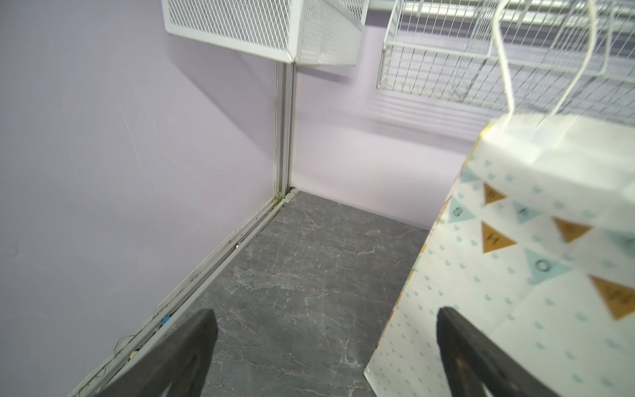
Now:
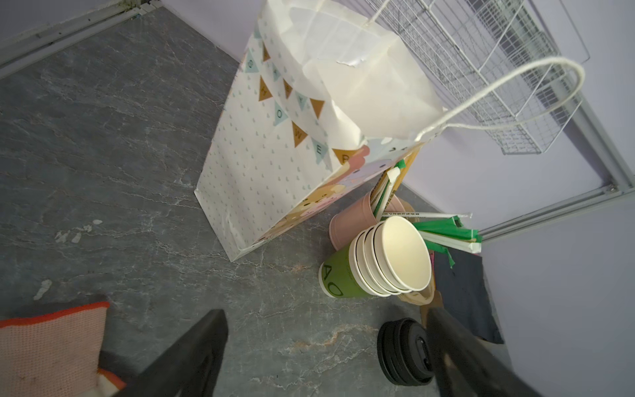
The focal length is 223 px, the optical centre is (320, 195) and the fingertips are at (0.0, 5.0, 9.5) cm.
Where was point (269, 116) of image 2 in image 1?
[513, 271]
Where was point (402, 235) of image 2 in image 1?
out of view
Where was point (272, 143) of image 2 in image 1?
[533, 312]
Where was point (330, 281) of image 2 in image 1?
out of view
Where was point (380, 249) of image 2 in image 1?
out of view
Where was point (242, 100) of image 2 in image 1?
[448, 255]
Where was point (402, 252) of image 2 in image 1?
out of view
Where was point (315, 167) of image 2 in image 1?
out of view
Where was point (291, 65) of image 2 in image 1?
[581, 195]
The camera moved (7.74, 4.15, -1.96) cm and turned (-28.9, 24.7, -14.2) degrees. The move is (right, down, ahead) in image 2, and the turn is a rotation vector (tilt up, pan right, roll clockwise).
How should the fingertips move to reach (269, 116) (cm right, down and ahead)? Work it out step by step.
Same point in image 1: (513, 271)
Lens distortion: small
With the camera's turn undone = (513, 271) rotated by (28.9, -24.7, 14.2) degrees = (373, 175)
Disparity in x = 373 - 269 = 104 px
Pixels from centre = 373 - 320 = 53 px
Depth = (focal length * move right - pixels from centre * move ahead) / disparity = (223 * 7.74 - 53 * (-1.96)) / 104 = (1726.02 - (-103.88)) / 104 = 1829.9 / 104 = 17.6 cm
Right of the camera ≈ -4.1 cm
Down from the camera ≈ -5.9 cm
Offset = (right, down, depth) - fingertips = (-4.1, -5.9, 17.6) - (0.0, 5.0, 9.5) = (-4.1, -10.9, 8.1) cm
Would closing now pinch that exact spot? no
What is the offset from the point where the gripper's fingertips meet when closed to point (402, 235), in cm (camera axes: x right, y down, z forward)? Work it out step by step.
Same point in image 1: out of view, so can't triangulate
Estimated depth ≈ 30.1 cm
Right of the camera ≈ 11.1 cm
Down from the camera ≈ 5.0 cm
Offset = (right, down, depth) - fingertips = (11.1, 5.0, 30.1) - (0.0, 5.0, 9.5) = (11.1, 0.0, 20.6) cm
Would closing now pinch that exact spot? no
